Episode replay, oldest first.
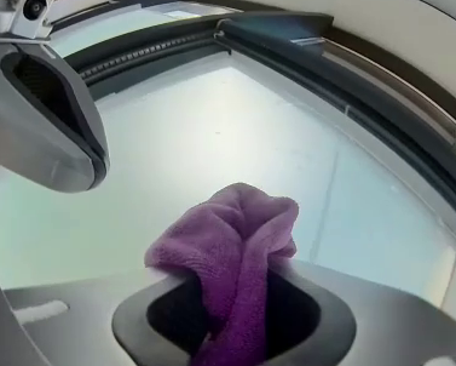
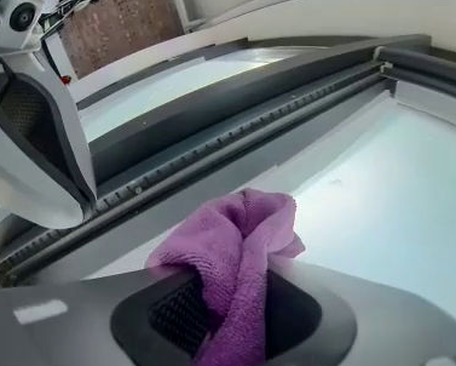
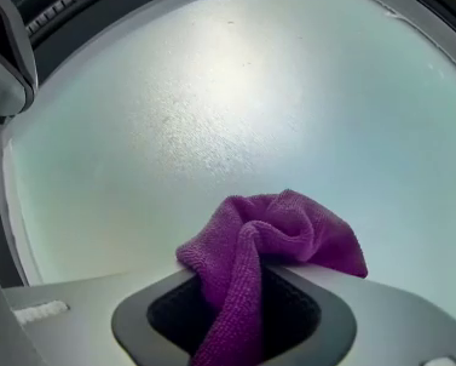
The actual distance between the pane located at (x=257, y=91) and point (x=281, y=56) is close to 64 millimetres.
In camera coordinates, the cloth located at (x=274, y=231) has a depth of 94 millimetres.
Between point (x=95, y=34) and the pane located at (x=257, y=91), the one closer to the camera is the pane located at (x=257, y=91).
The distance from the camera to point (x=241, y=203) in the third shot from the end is 118 millimetres.
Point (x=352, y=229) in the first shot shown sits 239 millimetres from the camera.
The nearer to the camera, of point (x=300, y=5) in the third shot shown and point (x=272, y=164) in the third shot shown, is point (x=272, y=164) in the third shot shown.
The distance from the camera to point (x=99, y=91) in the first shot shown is 364 millimetres.
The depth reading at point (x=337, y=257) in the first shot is 221 millimetres.
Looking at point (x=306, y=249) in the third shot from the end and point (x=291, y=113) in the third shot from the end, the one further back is point (x=291, y=113) in the third shot from the end.
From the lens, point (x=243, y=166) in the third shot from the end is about 298 millimetres away.
